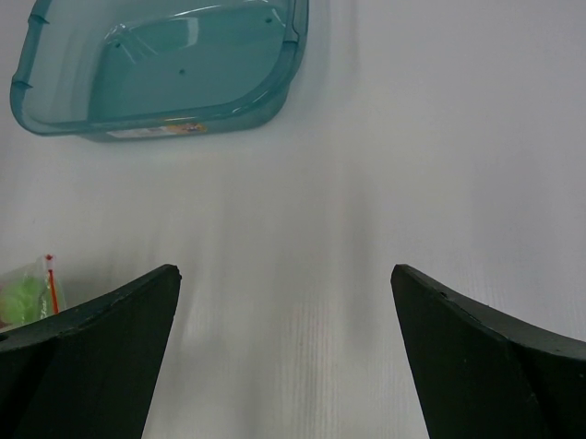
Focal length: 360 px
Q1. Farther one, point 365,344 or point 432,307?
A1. point 365,344

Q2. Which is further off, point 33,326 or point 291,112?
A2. point 291,112

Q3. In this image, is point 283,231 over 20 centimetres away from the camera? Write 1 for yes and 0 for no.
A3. 1

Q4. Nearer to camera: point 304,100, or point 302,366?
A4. point 302,366

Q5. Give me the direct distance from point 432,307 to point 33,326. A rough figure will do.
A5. 10 centimetres

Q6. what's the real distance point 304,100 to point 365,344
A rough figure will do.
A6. 28 centimetres

